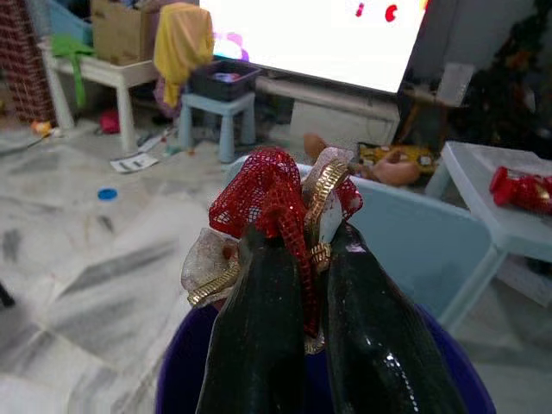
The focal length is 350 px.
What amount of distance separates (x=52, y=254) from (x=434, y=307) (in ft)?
3.646

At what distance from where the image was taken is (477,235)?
447mm

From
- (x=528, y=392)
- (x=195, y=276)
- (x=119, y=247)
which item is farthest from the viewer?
(x=119, y=247)

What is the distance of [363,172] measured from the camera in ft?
3.555

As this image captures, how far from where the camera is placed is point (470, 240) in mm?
451

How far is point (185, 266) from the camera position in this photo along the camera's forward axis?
11.9 cm

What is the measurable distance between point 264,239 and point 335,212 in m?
0.018

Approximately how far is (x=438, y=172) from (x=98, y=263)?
3.733 feet

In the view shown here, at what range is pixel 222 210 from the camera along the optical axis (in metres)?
0.106

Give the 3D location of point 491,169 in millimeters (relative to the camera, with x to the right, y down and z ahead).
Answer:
(607, -103, 990)

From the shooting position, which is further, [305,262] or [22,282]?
[22,282]

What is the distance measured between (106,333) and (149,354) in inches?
5.25

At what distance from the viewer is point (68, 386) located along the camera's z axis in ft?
2.641

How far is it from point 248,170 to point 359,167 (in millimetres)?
1048

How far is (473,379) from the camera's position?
312mm

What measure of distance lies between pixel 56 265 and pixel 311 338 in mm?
1202

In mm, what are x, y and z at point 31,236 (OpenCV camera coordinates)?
(-808, 102, 1143)

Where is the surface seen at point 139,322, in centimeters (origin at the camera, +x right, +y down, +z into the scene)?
(-37.7, 31.7, 94.8)

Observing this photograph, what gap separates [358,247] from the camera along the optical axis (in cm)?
7.4

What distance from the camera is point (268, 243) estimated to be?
3.10 inches

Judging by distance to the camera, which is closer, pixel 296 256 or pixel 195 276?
pixel 296 256

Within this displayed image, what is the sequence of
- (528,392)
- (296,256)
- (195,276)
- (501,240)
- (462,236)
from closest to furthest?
(296,256), (195,276), (462,236), (501,240), (528,392)

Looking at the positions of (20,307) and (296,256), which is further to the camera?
(20,307)
